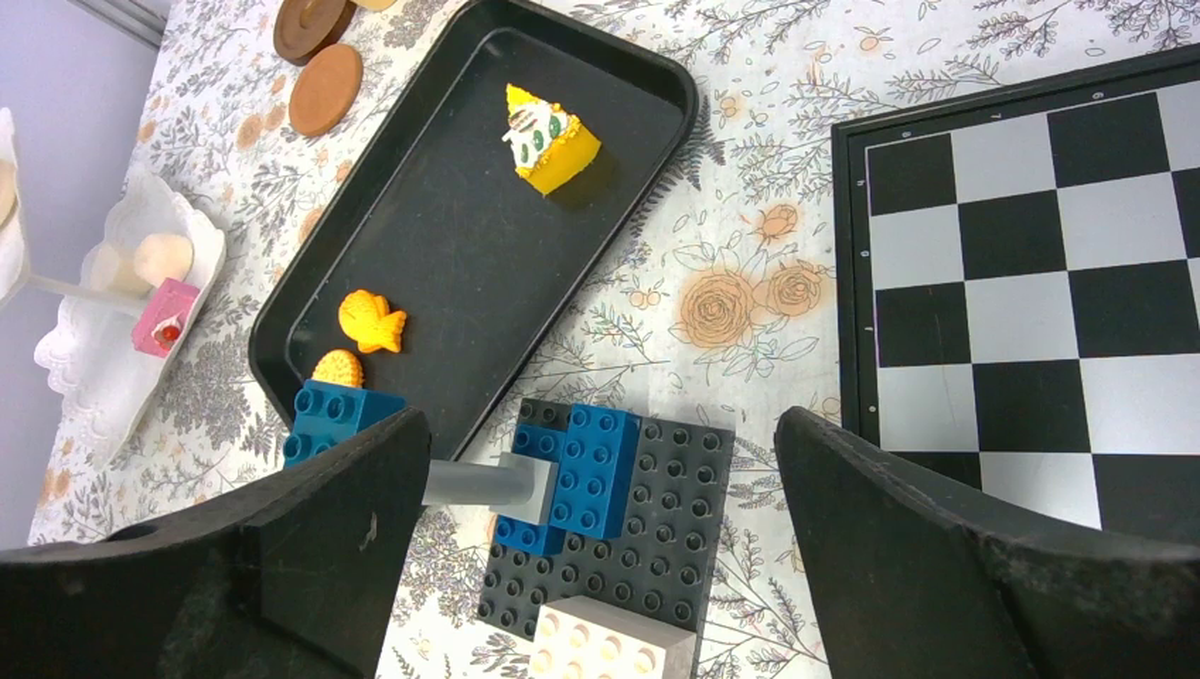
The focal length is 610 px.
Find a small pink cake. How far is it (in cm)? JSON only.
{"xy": [160, 324], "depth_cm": 54.3}
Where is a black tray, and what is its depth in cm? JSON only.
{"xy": [439, 234], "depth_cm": 43.9}
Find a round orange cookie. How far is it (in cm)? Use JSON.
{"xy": [338, 367], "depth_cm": 43.9}
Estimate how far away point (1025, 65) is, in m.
0.282
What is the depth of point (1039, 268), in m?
0.243
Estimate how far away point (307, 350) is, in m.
0.479
